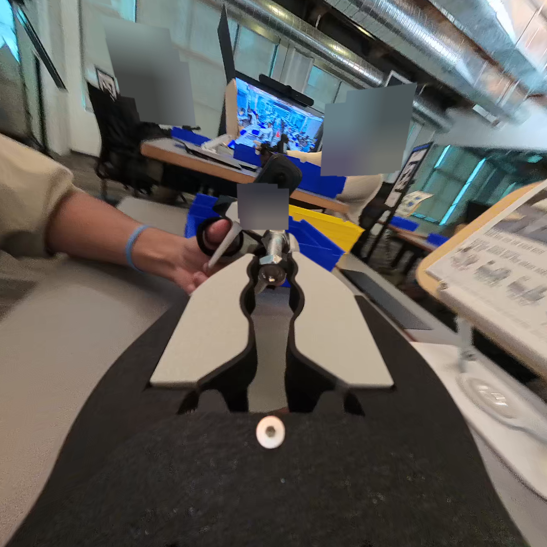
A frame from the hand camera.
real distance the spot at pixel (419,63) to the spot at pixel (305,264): 187 in
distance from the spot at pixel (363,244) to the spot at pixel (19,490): 59 in
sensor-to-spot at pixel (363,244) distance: 56 in
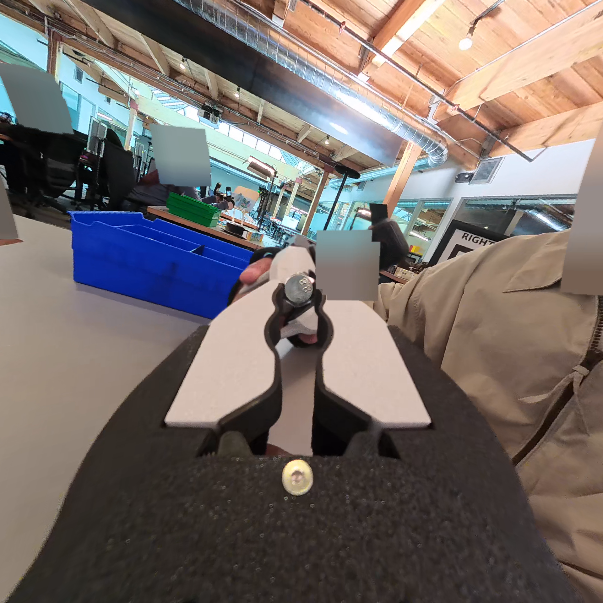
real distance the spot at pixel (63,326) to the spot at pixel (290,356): 11 in
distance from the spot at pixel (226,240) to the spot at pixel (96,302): 61 in
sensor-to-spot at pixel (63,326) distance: 11 in
